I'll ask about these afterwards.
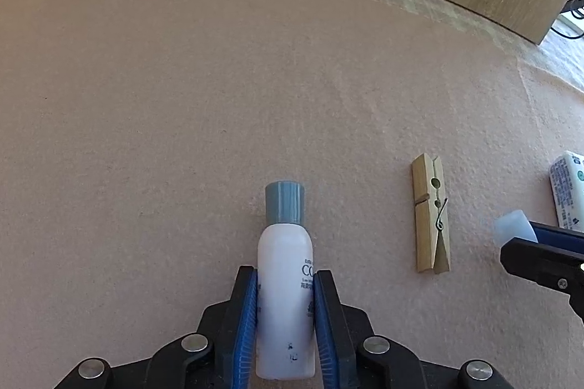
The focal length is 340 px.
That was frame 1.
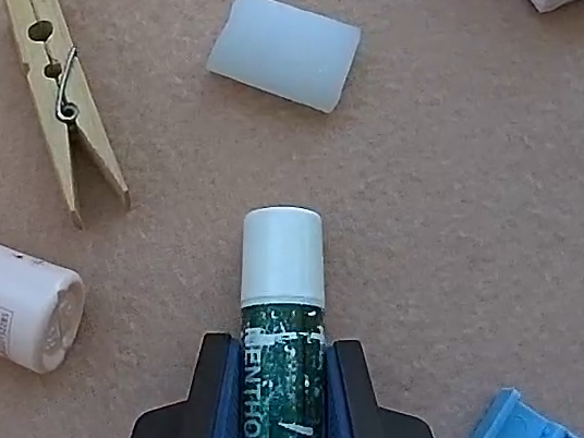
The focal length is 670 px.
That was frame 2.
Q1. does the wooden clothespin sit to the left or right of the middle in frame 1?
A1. Right.

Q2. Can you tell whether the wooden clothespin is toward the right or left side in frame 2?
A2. Left.

